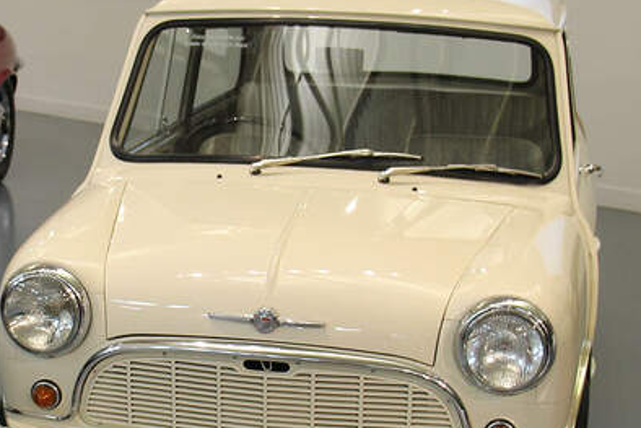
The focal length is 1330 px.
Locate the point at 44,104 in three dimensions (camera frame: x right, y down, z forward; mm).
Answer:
(-2347, -926, 11299)

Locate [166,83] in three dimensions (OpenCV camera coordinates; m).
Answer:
(-0.47, -0.40, 4.09)

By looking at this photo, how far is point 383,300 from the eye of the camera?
10.1 ft

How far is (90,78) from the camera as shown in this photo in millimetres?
11003

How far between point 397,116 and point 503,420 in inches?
48.2

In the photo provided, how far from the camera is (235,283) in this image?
3126mm

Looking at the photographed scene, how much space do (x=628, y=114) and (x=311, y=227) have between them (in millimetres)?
5268

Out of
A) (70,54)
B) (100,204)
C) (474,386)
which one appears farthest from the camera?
(70,54)

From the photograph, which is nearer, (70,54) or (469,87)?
(469,87)

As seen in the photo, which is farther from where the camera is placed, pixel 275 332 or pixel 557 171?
pixel 557 171

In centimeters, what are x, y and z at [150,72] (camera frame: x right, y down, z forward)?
(-52, -43, 410)

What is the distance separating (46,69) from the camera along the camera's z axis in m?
11.3

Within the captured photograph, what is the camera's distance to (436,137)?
13.0 feet

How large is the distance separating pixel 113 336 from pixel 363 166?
1.04 m

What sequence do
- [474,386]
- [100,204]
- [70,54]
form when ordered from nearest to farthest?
[474,386], [100,204], [70,54]

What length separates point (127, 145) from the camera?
4029 millimetres

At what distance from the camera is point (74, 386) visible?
3168 millimetres

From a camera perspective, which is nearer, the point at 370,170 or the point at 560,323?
the point at 560,323

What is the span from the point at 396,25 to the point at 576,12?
183 inches

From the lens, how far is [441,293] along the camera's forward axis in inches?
122

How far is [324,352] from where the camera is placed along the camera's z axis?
304cm

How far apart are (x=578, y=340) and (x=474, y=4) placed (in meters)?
1.31

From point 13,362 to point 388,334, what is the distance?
0.93 m
